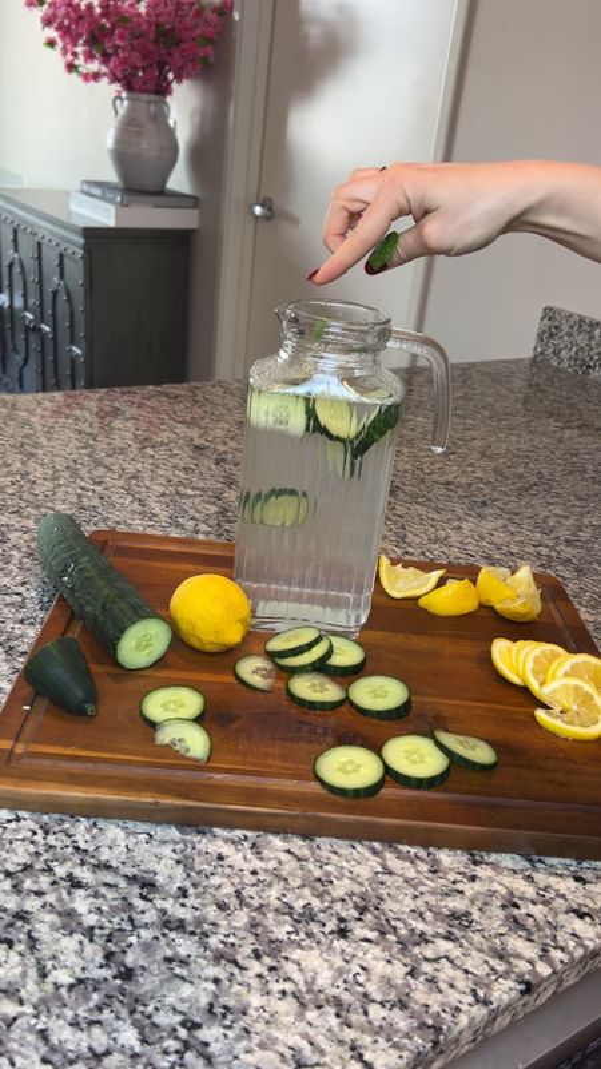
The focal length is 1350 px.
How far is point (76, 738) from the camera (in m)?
0.941
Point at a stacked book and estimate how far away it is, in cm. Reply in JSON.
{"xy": [134, 206], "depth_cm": 303.4}
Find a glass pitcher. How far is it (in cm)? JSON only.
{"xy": [322, 463], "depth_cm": 104.9}
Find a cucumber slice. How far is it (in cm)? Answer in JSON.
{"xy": [350, 771], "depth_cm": 93.1}
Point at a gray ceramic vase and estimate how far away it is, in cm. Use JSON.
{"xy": [142, 142], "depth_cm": 301.1}
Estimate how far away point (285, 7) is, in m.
2.942
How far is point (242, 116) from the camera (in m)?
3.057
